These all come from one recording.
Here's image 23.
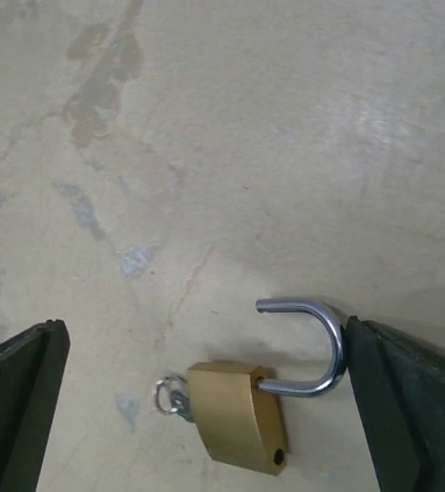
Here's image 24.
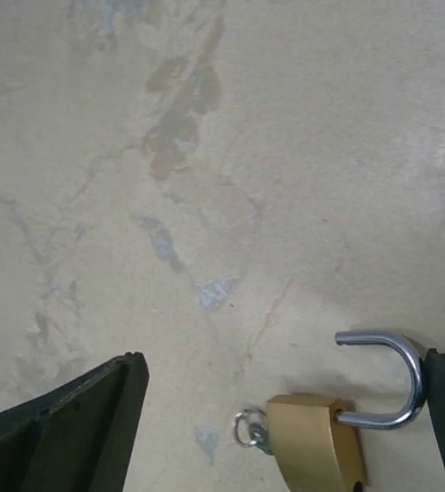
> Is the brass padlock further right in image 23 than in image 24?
No
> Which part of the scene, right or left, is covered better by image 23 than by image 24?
Right
